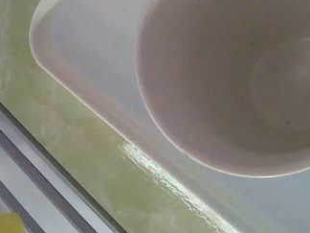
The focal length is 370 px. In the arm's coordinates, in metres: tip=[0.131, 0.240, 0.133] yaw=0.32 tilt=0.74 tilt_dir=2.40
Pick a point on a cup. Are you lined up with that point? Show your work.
Cup: pixel (266, 48)
Where the gripper would land, going straight down: (297, 188)
Error right in the image ≈ -0.009 m
Error up in the image ≈ 0.074 m
Image right, in the arm's axes = (cos(yaw), sin(yaw)) = (cos(0.32), sin(0.32)) = (0.949, 0.315)
Image up, in the arm's axes = (-sin(yaw), cos(yaw)) = (-0.315, 0.949)
Move = error right * image right + error up * image up = -0.009 * (0.949, 0.315) + 0.074 * (-0.315, 0.949) = (-0.032, 0.067) m
New position = tip + move = (0.131, 0.240) + (-0.032, 0.067) = (0.099, 0.307) m
Length of the move = sqrt((-0.032)^2 + 0.067^2) = 0.074 m
Lined up (within 0.02 m)? 0.074 >= 0.02, so no
